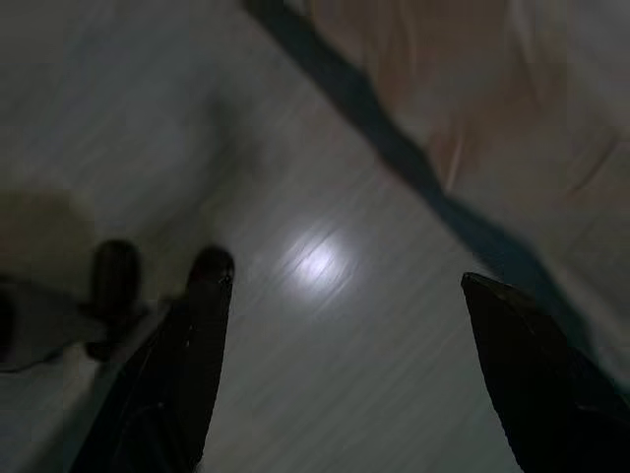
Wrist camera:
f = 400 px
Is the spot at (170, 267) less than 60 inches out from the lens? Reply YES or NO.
YES.
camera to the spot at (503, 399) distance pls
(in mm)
The spot at (503, 399) sits about 86 millimeters away.
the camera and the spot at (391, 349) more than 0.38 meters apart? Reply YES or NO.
YES.
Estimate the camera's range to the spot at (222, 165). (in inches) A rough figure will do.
Depth: 25 inches.
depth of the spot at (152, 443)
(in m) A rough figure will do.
Depth: 0.07 meters.
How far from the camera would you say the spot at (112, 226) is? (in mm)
Depth: 629 millimeters.
